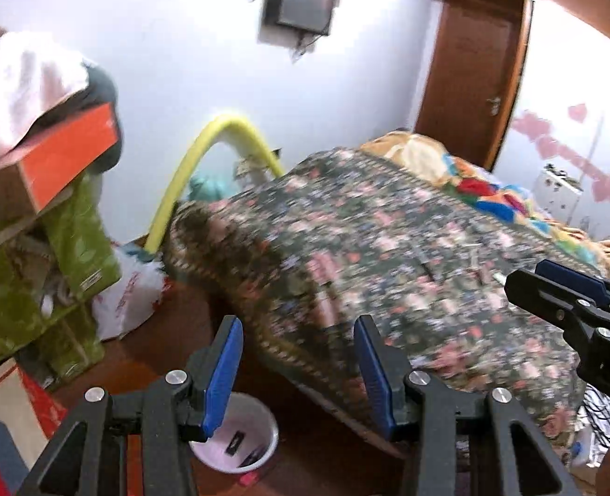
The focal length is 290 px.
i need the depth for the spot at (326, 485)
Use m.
around 0.538 m
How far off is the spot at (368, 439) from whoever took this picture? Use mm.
around 439 mm
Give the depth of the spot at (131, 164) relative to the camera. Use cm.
around 87.3 cm
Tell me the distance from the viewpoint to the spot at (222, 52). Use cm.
around 90.8 cm
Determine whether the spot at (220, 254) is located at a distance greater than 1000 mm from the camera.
no
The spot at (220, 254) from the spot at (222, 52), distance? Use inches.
around 34.6 in
